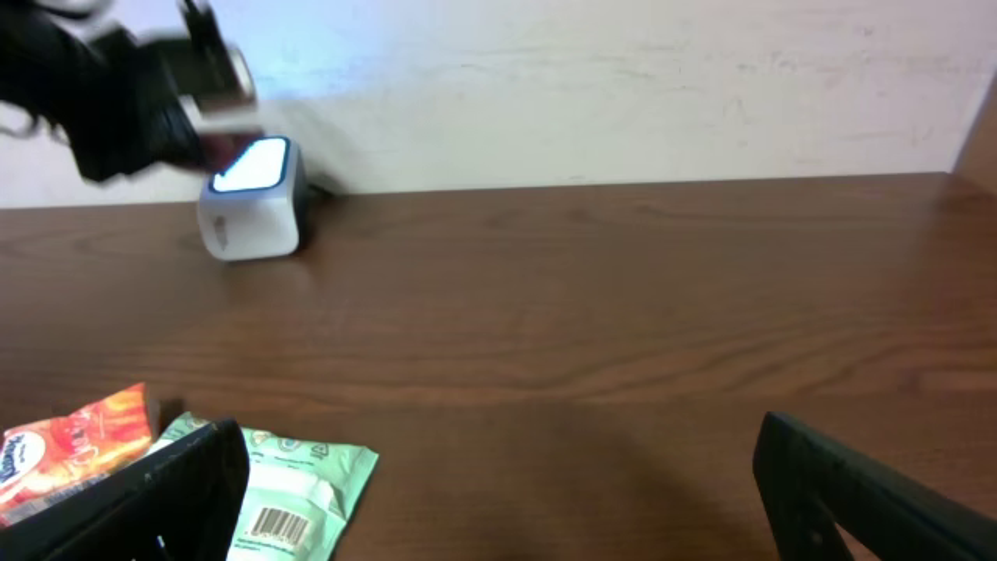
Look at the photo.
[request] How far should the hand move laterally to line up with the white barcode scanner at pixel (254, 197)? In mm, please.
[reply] Left: 225 millimetres
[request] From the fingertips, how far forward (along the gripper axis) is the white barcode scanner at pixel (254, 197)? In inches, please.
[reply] 15.1 inches
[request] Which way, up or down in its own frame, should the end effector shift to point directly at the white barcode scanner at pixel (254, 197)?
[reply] Down
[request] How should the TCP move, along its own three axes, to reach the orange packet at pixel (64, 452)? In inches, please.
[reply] Left: 9.0 inches; down: 4.9 inches; forward: 5.1 inches
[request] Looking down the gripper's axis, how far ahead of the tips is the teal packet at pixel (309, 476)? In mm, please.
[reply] 117 millimetres
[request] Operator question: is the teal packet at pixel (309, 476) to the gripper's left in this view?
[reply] Yes
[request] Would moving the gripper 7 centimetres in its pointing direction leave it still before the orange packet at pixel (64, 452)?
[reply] Yes
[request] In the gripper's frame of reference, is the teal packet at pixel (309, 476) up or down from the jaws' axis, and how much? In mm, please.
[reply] Down: 125 millimetres
